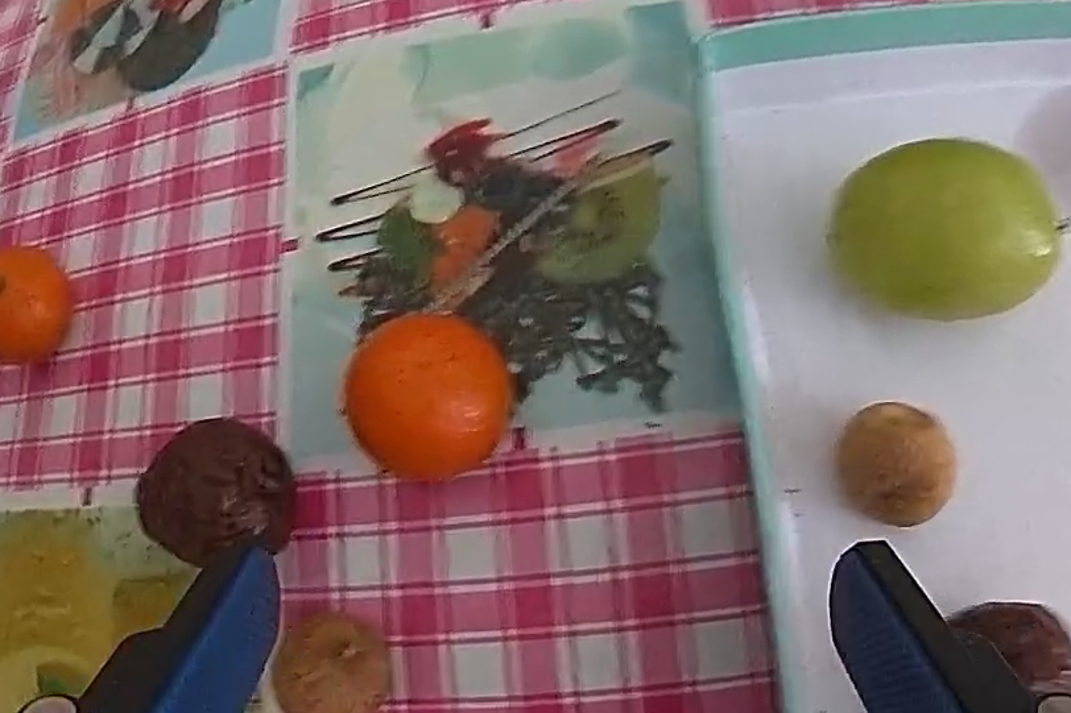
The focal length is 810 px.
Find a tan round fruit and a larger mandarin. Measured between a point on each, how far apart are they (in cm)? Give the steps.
Tan round fruit: at (330, 670), depth ≈ 14.9 cm
Larger mandarin: at (429, 396), depth ≈ 16.0 cm
Offset across the image ≈ 5.9 cm
Depth offset = 16.0 - 14.9 = 1.1 cm
Distance = √(offset across the image² + depth offset²) = √(5.9² + 1.1²) = 6.0 cm
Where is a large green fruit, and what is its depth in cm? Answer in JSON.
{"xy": [946, 228], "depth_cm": 14.5}
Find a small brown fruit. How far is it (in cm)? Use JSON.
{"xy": [897, 461], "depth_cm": 14.6}
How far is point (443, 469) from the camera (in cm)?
16.5
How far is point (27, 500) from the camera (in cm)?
19.7
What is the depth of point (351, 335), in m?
0.199
